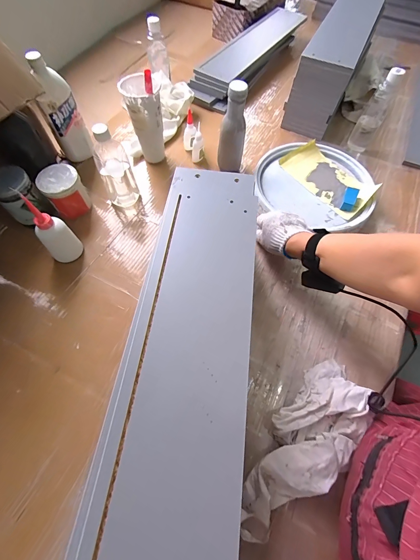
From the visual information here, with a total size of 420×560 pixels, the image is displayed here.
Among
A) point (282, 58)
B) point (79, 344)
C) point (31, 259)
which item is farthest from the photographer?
point (282, 58)

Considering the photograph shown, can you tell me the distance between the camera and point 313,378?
18.18 inches

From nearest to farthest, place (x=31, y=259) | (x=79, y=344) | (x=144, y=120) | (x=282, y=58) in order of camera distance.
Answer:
(x=79, y=344) < (x=144, y=120) < (x=31, y=259) < (x=282, y=58)

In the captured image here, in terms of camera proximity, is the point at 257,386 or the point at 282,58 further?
the point at 282,58

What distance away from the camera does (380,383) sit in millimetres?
472

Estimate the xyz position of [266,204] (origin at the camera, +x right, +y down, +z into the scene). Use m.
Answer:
(0.133, -0.178, 0.613)

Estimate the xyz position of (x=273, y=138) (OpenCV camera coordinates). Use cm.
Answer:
(19.1, -42.7, 78.6)

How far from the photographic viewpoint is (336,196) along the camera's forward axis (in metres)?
0.646

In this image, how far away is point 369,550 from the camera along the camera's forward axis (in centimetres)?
28.2

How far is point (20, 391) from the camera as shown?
0.448 metres

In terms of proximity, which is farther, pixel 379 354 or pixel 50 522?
pixel 379 354

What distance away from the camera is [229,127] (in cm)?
60.1

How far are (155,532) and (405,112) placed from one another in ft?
4.268

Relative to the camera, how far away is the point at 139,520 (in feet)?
1.055

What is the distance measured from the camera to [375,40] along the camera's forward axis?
1.159 m

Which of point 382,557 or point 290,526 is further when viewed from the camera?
point 290,526

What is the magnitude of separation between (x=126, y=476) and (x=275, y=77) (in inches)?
54.95

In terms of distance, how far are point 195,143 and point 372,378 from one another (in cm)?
66.5

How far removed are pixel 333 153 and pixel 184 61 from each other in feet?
2.370

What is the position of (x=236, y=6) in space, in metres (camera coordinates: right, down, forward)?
(0.095, -1.005, 0.959)

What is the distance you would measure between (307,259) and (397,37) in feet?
4.592

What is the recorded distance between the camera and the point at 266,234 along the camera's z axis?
0.520 metres

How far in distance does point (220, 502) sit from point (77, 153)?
79.7 centimetres
